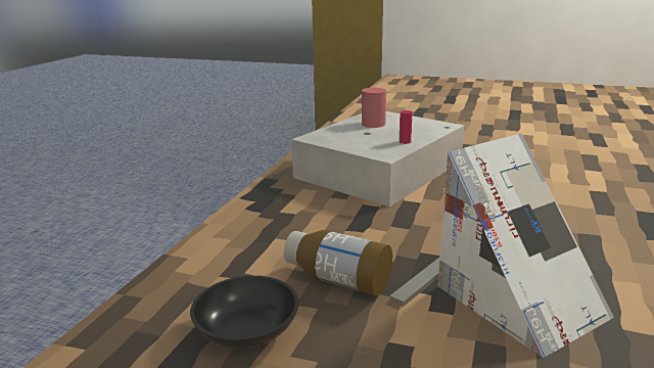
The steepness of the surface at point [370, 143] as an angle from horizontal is 0 deg.
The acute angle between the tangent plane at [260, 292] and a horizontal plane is 52 deg.
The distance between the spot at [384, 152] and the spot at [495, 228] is 24 cm.
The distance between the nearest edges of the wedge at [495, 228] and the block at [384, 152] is 15 cm.
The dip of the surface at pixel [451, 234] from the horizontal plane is 90 deg.
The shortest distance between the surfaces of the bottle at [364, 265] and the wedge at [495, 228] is 4 cm.
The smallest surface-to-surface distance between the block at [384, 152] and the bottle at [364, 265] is 14 cm.
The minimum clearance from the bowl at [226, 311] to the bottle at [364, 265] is 3 cm.
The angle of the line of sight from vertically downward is 67 deg.
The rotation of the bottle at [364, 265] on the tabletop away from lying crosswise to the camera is 28 deg.
